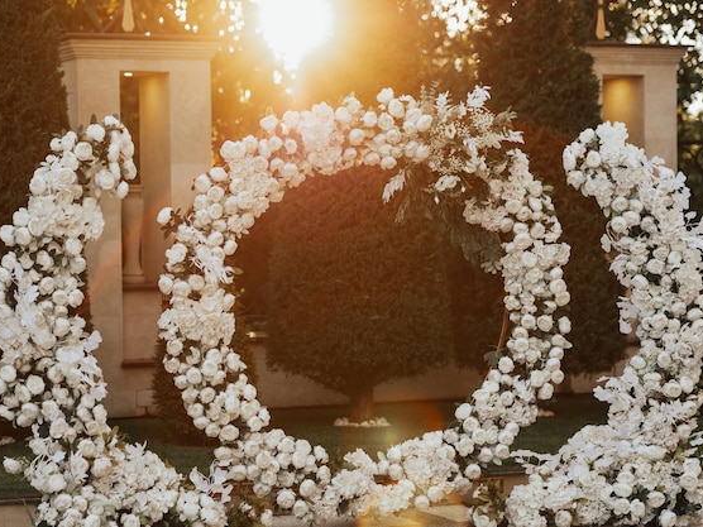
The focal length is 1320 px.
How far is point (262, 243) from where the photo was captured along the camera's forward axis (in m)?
14.7

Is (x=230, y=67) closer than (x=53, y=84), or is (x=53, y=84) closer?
(x=53, y=84)

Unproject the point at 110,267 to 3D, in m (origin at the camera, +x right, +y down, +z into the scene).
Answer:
(-1.94, 0.03, 10.65)

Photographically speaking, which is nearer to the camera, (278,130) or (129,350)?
(278,130)

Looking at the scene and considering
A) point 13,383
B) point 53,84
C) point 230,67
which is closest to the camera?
point 13,383

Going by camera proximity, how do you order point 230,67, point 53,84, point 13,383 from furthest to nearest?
point 230,67, point 53,84, point 13,383

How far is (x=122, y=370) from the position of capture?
1071 centimetres

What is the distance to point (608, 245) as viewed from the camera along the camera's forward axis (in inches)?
265

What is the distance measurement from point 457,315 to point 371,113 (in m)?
4.38

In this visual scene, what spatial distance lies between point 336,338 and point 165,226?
342 cm

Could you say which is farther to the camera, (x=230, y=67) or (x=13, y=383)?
(x=230, y=67)

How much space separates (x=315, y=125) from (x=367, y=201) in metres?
3.27

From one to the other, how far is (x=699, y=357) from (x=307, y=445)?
2.04m

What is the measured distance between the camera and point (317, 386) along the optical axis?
38.0 feet

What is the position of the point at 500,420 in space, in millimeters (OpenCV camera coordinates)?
(756, 798, 6731)

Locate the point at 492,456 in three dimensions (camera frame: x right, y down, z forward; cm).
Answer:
(71, 97, 662)

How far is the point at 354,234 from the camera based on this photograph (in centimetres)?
982

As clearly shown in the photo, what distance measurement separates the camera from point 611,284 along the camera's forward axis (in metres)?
10.5

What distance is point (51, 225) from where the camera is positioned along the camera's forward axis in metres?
5.99

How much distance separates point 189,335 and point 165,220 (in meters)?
0.57

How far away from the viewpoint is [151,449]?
894cm

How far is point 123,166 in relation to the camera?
6.14 meters

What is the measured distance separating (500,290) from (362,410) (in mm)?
1463
